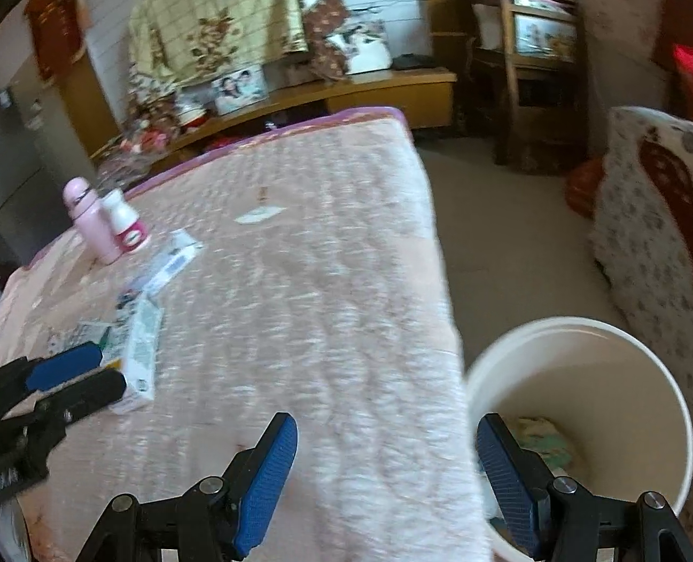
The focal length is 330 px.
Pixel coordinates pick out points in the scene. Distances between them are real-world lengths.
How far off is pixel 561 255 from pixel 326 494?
3.150 ft

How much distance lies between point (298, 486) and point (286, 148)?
1.875 ft

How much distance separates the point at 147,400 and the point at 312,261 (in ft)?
0.646

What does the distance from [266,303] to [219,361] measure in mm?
65

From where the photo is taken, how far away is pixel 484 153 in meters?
1.364

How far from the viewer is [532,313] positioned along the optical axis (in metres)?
0.729

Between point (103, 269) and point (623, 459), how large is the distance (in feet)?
2.772

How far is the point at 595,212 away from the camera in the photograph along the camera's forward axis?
71.4 cm

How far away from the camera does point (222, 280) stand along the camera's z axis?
0.331 meters

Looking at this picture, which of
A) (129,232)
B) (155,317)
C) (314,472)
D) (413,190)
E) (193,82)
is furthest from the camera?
(193,82)

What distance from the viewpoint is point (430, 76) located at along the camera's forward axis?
45.12 inches

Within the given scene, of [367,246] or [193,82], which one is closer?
[367,246]

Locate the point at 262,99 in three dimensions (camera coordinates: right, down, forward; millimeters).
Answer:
(-417, -888, 1382)

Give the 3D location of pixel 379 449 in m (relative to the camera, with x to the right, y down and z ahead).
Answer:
(0.018, 0.098, 0.174)

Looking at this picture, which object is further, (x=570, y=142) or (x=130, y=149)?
(x=130, y=149)

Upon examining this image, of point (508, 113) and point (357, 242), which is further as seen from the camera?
point (508, 113)

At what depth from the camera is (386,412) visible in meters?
0.190

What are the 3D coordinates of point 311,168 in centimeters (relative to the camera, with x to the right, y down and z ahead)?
(-5.6, -17.3, 48.2)

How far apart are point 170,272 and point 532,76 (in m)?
1.362

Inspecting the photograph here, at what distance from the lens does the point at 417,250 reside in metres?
0.291

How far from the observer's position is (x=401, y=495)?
151 mm

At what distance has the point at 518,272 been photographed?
832mm

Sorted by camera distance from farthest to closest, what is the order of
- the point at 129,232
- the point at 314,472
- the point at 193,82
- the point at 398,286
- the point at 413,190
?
the point at 193,82 > the point at 129,232 > the point at 413,190 > the point at 398,286 > the point at 314,472
